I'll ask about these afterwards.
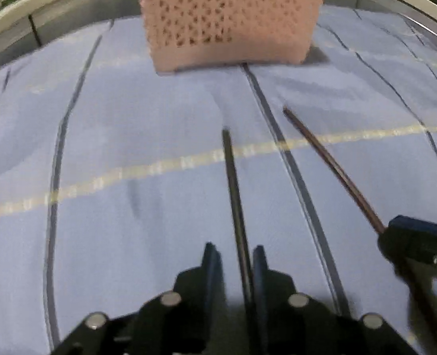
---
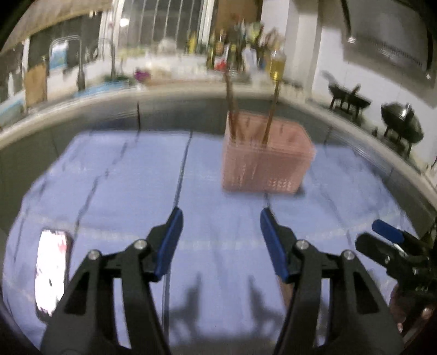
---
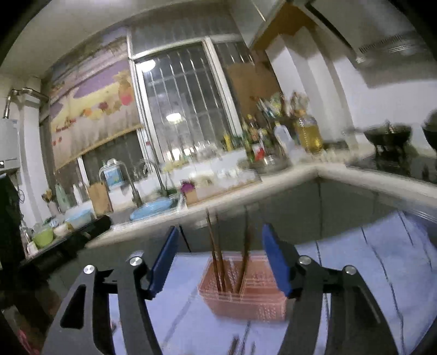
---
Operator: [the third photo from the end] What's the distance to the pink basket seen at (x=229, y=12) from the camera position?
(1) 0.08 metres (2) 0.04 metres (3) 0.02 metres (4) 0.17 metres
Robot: 4
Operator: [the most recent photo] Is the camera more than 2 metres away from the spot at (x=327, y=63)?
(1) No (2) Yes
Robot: 1
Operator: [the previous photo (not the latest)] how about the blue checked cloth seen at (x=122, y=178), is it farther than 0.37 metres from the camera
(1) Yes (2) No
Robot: 2
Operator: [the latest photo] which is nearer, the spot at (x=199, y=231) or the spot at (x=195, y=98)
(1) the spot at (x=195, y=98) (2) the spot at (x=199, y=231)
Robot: 2
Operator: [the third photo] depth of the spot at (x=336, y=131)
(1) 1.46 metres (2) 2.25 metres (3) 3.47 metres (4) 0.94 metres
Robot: 4
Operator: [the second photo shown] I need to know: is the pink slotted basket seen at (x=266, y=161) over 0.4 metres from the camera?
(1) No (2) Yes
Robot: 1
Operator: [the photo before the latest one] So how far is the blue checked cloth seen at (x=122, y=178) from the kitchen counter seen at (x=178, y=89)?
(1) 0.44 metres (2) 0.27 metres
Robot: 1
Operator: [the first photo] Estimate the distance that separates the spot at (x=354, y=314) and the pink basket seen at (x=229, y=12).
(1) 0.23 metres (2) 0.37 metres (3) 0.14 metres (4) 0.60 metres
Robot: 1
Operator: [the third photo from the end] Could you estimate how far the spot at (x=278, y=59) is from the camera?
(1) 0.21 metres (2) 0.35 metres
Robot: 1
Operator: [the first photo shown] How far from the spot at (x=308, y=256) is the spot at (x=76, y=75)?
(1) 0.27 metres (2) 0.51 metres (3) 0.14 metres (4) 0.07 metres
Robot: 1
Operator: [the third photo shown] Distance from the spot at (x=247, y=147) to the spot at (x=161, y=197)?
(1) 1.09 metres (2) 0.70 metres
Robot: 2
